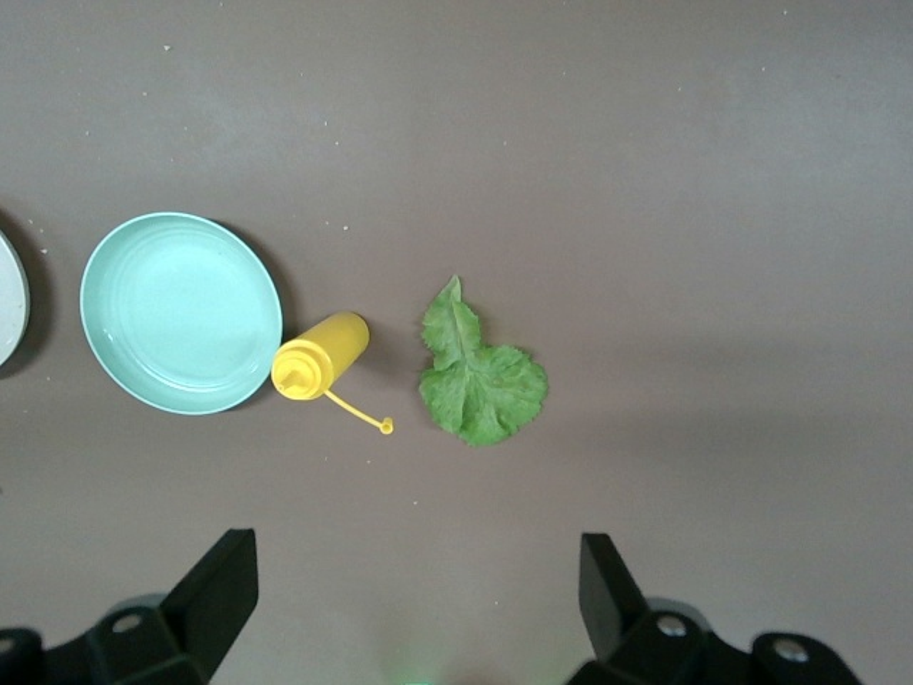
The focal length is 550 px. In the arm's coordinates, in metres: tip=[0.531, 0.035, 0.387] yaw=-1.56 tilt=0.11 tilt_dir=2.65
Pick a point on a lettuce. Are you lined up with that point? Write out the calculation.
Lettuce: at (478, 377)
Where the gripper would land: (464, 326)
Offset right in the image: about 0.013 m
Offset up in the image: about -0.052 m
Image right, in the arm's axes = (cos(yaw), sin(yaw)) = (cos(-1.56), sin(-1.56)) = (0.011, -1.000)
Image up, in the arm's axes = (-sin(yaw), cos(yaw)) = (1.000, 0.011)
Move = offset right * image right + offset up * image up = 0.013 * (0.011, -1.000) + (-0.052) * (1.000, 0.011) = (-0.052, -0.014) m
Target = tip + move = (0.531, 0.035) + (-0.052, -0.014) = (0.479, 0.021) m
Distance to move = sqrt((-0.052)^2 + (-0.014)^2) = 0.054 m
Lined up (within 0.02 m)? 0.054 >= 0.02, so no
